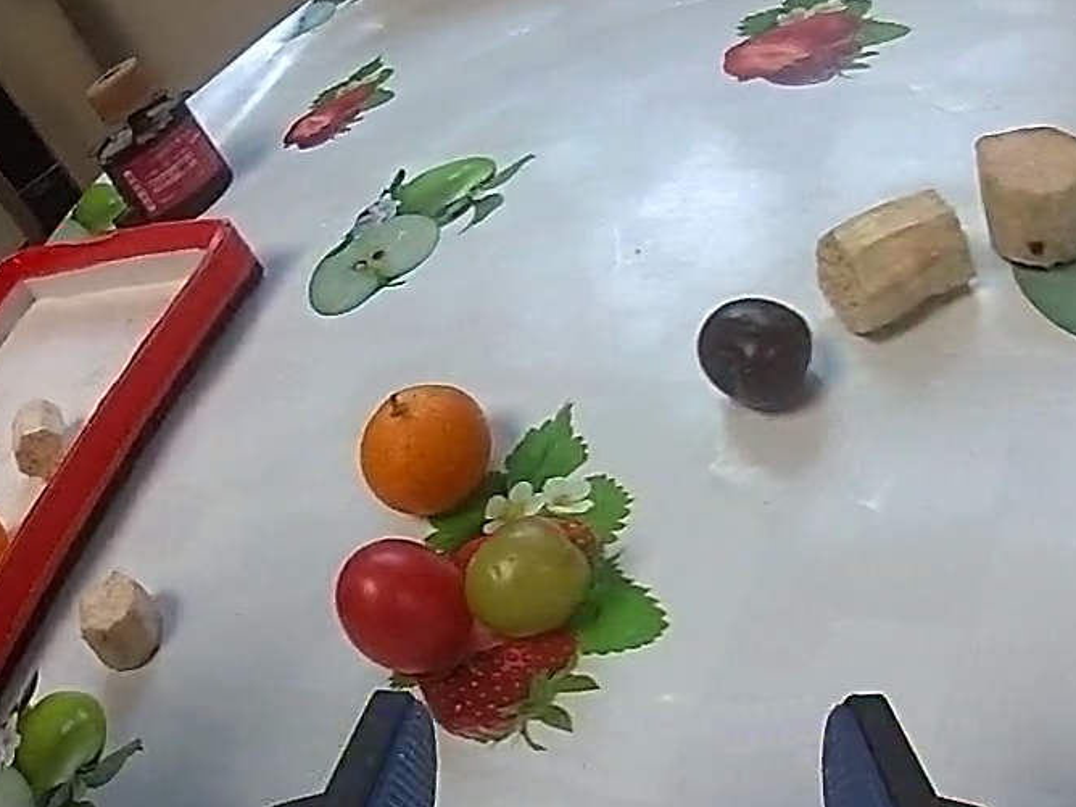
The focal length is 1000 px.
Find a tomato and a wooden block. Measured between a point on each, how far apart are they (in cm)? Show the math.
Tomato: at (403, 614), depth ≈ 21.6 cm
Wooden block: at (896, 256), depth ≈ 23.4 cm
Difference across the image ≈ 14.3 cm
Depth difference = 23.4 − 21.6 = 1.8 cm
Distance = √(difference across the image² + depth difference²) = √(14.3² + 1.8²) = 14.4 cm
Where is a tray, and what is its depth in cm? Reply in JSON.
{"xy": [99, 331], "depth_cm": 42.0}
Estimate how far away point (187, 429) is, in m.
0.345
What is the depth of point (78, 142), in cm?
179.3
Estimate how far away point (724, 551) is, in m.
0.223
